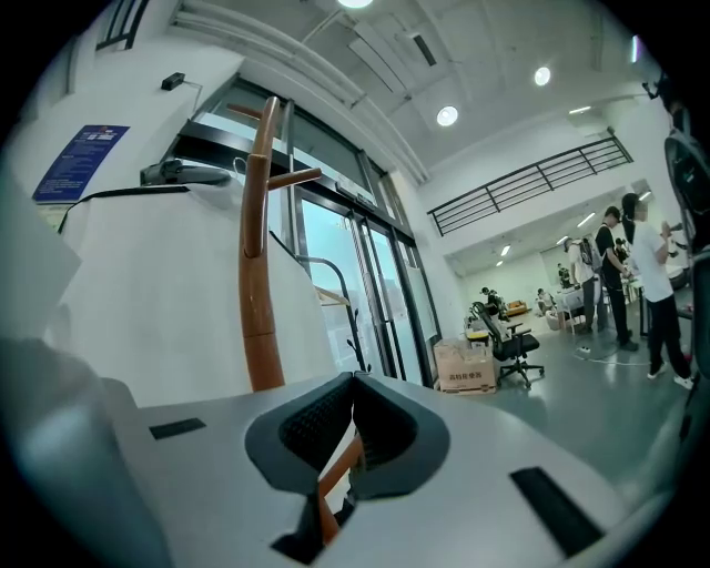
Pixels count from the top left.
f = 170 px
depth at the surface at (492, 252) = 378 cm
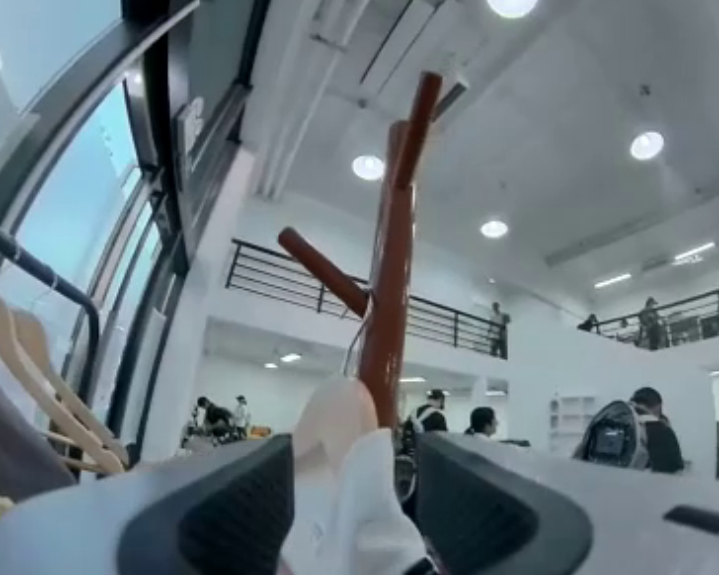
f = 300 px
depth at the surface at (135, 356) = 179 cm
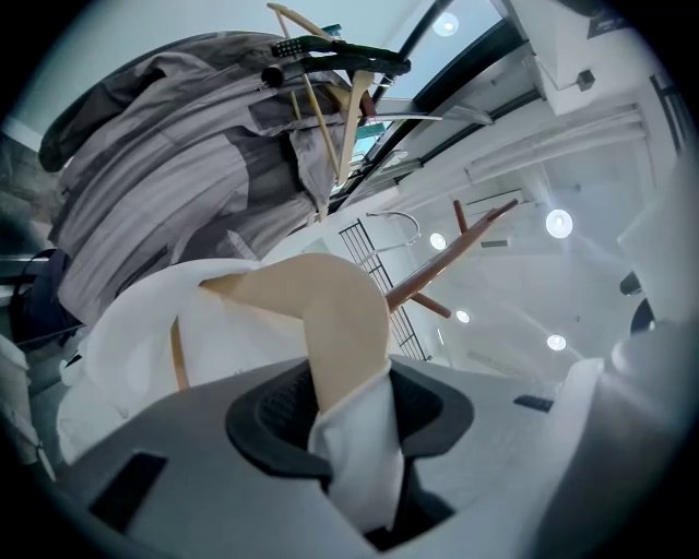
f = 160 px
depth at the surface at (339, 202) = 285 cm
